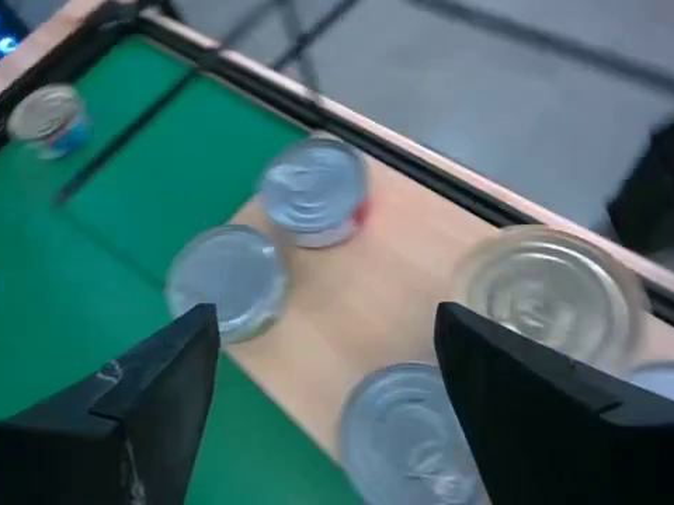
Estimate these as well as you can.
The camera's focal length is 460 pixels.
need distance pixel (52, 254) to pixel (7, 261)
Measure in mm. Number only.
61
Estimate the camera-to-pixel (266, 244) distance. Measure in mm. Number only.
335
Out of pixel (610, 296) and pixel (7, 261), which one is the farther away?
pixel (7, 261)
